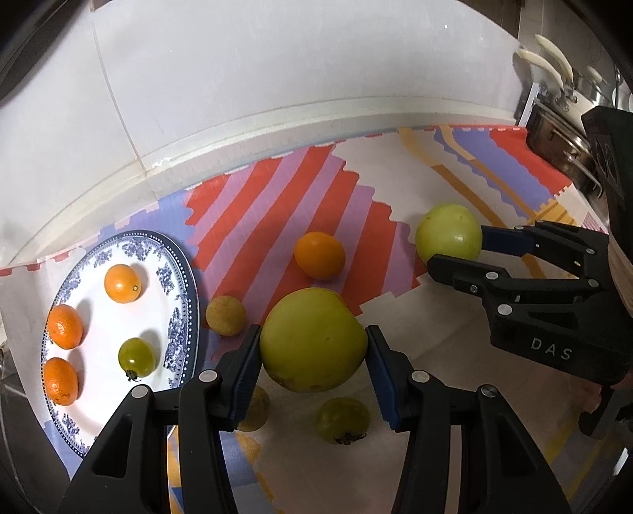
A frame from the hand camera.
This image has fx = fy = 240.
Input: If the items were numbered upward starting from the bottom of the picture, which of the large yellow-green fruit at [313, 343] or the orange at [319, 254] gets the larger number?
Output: the orange
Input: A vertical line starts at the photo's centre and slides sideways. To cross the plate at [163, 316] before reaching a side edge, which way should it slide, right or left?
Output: left
